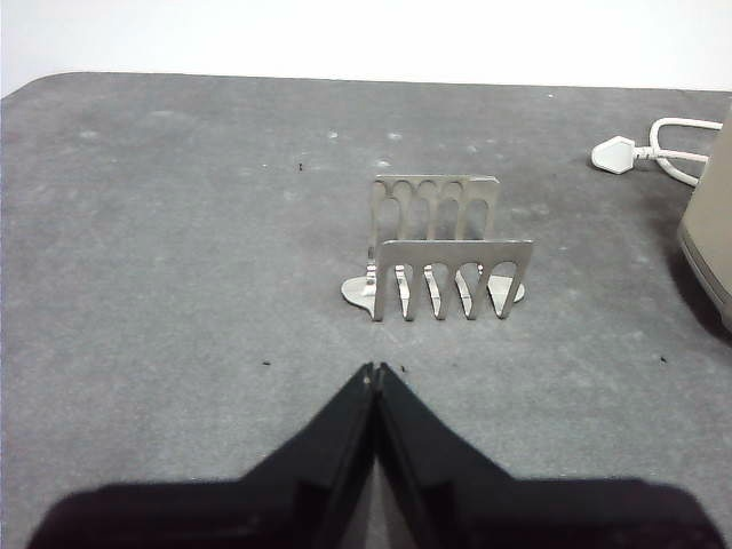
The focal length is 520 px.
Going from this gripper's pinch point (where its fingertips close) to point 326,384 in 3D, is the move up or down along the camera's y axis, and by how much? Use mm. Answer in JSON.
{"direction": "down", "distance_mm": 26}

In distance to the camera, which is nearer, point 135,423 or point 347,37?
point 135,423

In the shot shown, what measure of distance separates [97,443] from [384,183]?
0.217 meters

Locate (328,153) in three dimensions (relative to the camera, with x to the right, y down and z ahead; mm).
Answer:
(-44, -117, 501)

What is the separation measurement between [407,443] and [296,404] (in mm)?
171

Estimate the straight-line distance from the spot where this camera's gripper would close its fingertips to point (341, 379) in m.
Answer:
0.145

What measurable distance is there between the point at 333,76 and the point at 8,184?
1.385ft

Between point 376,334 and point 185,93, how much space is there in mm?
478

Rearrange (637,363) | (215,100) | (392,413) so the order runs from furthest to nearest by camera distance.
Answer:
(215,100)
(637,363)
(392,413)

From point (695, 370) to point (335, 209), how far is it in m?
0.263

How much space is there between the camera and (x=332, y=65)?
700 millimetres

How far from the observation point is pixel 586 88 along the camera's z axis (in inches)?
28.06

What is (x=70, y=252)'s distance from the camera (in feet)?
1.140

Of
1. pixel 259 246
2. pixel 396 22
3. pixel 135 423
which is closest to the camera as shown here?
pixel 135 423

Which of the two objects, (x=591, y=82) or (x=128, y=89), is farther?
(x=591, y=82)

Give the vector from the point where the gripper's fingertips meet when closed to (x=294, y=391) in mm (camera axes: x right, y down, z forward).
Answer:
(-41, 28, 134)

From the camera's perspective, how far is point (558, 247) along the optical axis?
38.0 cm

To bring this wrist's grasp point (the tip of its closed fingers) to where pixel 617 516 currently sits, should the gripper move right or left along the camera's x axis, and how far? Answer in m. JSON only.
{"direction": "right", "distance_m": 0.023}

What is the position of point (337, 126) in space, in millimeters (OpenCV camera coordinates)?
(-40, -161, 560)

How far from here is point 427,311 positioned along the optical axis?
31.4cm

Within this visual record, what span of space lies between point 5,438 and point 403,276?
0.221m

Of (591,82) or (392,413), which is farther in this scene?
(591,82)

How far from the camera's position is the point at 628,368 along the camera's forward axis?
0.283m

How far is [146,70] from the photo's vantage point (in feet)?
2.271

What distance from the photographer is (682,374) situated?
28.1cm

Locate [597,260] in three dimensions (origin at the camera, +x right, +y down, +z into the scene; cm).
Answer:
(15.8, -1.1, 37.0)

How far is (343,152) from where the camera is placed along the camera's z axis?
1.658 ft
